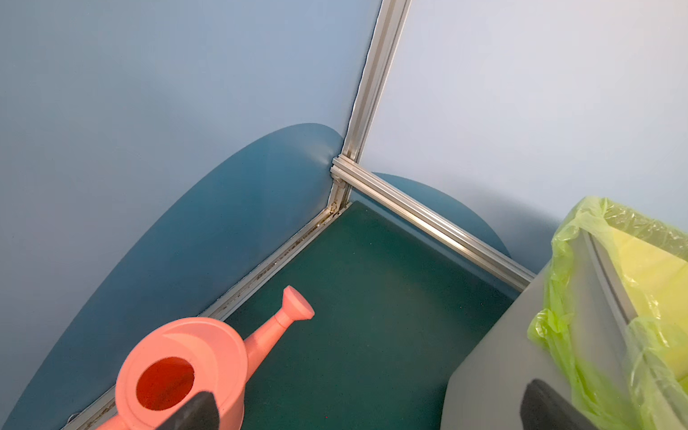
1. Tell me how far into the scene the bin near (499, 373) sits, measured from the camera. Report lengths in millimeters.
Its depth is about 274 millimeters.
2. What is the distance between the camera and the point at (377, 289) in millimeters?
505 millimeters from the camera.
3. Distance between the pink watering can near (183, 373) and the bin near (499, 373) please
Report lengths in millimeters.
289 millimeters
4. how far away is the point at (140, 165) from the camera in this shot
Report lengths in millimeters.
It's roughly 265 millimeters from the lens.
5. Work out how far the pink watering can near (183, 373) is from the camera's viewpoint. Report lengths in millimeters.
Looks like 269 millimeters.
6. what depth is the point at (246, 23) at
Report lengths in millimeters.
I'd estimate 283 millimeters.
